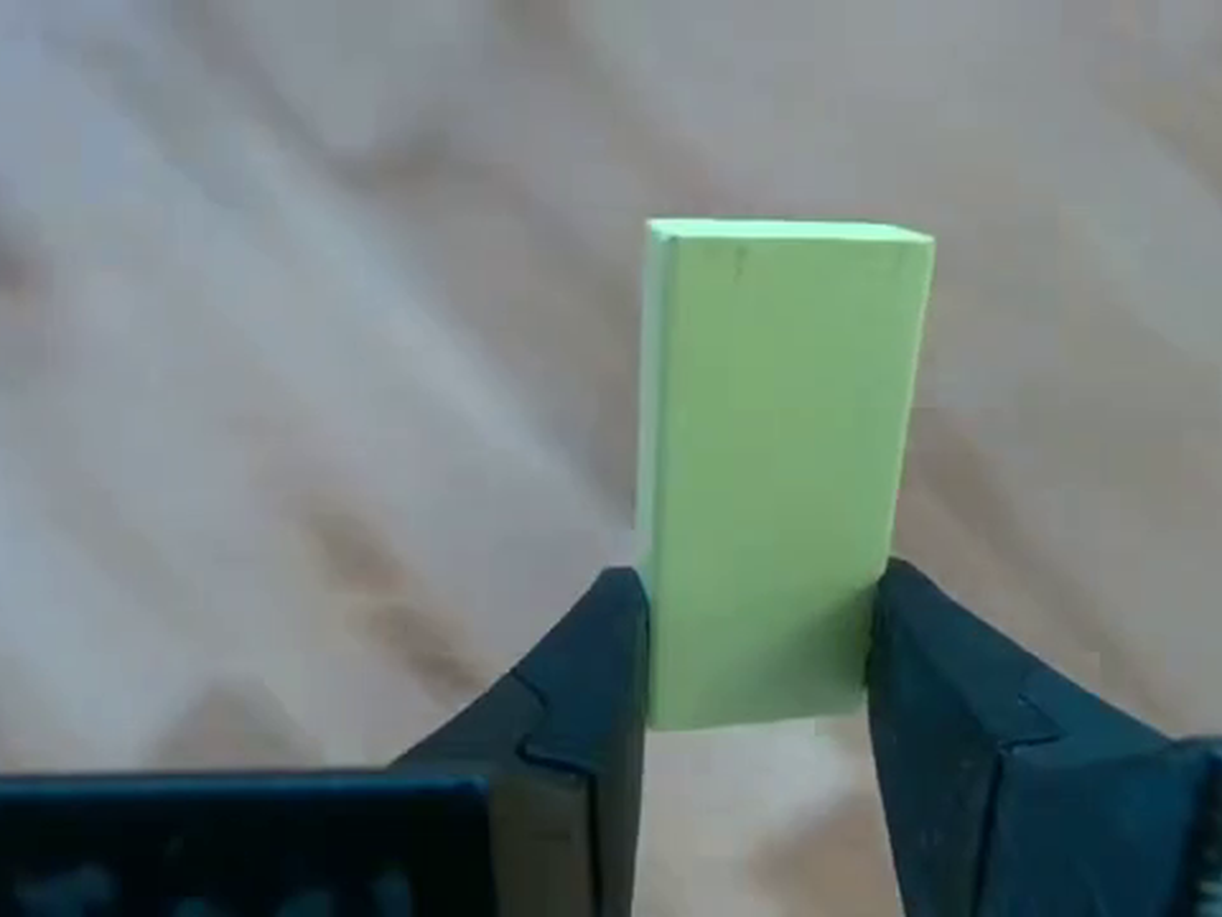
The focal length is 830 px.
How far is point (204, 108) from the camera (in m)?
0.157
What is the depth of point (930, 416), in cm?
14.2
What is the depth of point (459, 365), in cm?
15.8
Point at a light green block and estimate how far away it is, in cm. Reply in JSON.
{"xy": [785, 301], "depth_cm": 8.6}
